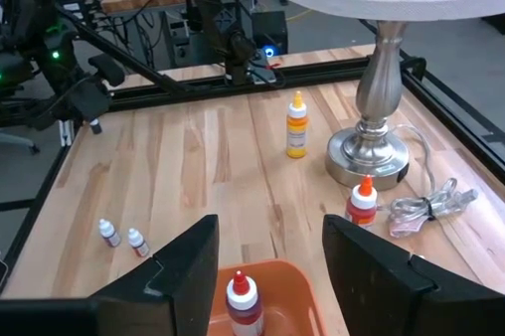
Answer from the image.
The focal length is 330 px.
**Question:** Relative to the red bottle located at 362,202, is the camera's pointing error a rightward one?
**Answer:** no

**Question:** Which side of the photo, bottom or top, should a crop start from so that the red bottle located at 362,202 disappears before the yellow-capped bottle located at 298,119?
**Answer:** bottom

